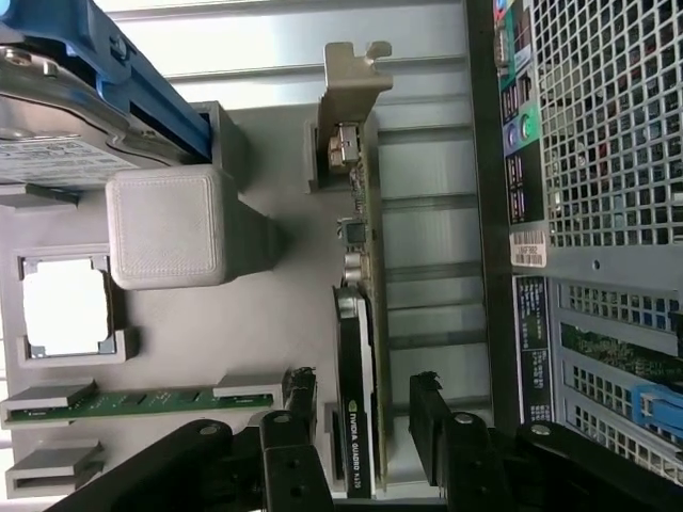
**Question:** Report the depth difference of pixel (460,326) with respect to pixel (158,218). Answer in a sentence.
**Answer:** Along the depth axis, pixel (460,326) lies beyond pixel (158,218) by 148 mm.

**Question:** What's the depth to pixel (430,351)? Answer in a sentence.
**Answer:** Pixel (430,351) has a depth from the camera of 246 mm.

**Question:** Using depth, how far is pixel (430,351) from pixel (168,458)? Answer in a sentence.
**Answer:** Taking depth into account, pixel (430,351) and pixel (168,458) are 183 mm apart.

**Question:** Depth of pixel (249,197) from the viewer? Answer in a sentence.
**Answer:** Pixel (249,197) is at a depth of 238 mm.

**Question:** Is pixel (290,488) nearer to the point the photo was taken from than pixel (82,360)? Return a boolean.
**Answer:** true

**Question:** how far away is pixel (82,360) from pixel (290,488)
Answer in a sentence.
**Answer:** The real-world distance between pixel (290,488) and pixel (82,360) is approximately 196 mm.

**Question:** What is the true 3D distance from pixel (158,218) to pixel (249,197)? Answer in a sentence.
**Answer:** The distance of pixel (158,218) from pixel (249,197) is about 145 mm.

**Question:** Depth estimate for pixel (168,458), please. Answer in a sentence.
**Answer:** Pixel (168,458) is at a depth of 86 mm.

